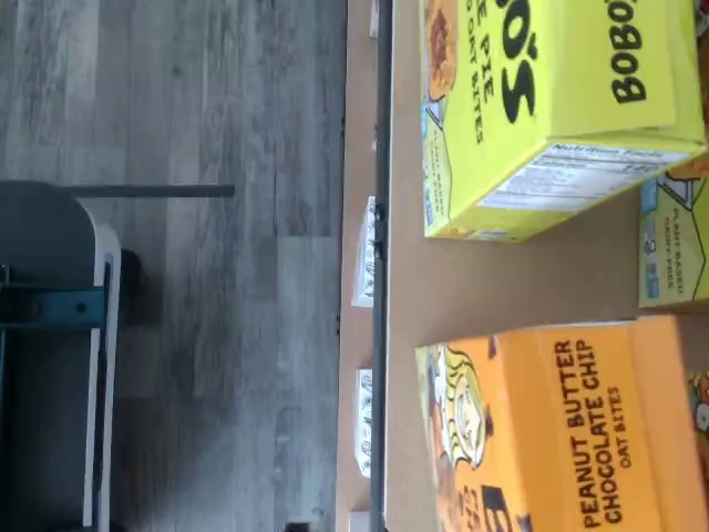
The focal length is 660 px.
depth at the orange box at column 566, row 428 (mm) = 172
the green box at column 547, row 110 ↔ the surface at column 310, row 499 distance (mm) = 912
the grey floor at column 187, row 288 camera depth (mm) = 1037
closest to lens, the surface at column 248, row 69 or the green box at column 547, row 110 = green box at column 547, row 110
the surface at column 511, row 263 behind the surface at column 573, row 73 (depth) (mm) = 146
